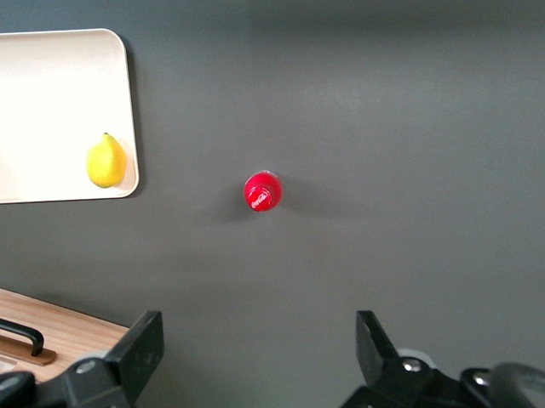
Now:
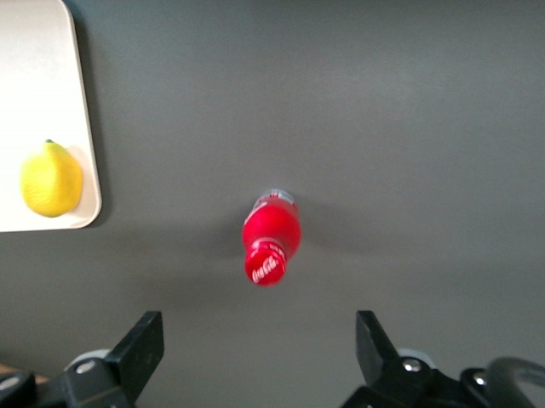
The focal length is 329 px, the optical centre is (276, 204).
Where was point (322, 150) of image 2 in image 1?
[297, 142]
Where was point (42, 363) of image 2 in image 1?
[89, 300]
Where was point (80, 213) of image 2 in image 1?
[123, 187]
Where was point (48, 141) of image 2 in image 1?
[105, 133]
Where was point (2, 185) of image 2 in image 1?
[67, 166]
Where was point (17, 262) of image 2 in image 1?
[74, 222]
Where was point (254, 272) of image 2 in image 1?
[252, 204]
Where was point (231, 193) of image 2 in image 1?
[233, 172]
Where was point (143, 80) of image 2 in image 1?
[173, 92]
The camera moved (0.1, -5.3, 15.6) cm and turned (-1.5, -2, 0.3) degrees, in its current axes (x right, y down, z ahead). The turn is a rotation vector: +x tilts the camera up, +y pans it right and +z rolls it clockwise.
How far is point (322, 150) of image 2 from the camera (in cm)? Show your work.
Same point in image 1: (297, 142)
Lens distortion: small
Corrected for the turn = (297, 142) rotated by (1.5, 2, -0.3) degrees = (308, 133)
Shift in y = 133 - 150 = -17 px
Pixels from centre = 133 - 204 = -71 px
Depth = (focal length × move down - pixels from centre × move ahead) / shift = (329 × (-5.3) - (-71) × 15.6) / (-17) = (-1743.7 - (-1107.6)) / (-17) = -636.1 / (-17) = 37.4 cm
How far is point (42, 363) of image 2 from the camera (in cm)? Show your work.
Same point in image 1: (89, 300)
Lens distortion: small
Corrected for the turn = (89, 300) rotated by (1.5, 2, -0.3) degrees = (106, 290)
Shift in y = 290 - 363 = -73 px
Pixels from centre = 290 - 204 = 86 px
Depth = (focal length × move down - pixels from centre × move ahead) / shift = (329 × (-5.3) - 86 × 15.6) / (-73) = (-1743.7 - 1341.6) / (-73) = -3085.3 / (-73) = 42.3 cm
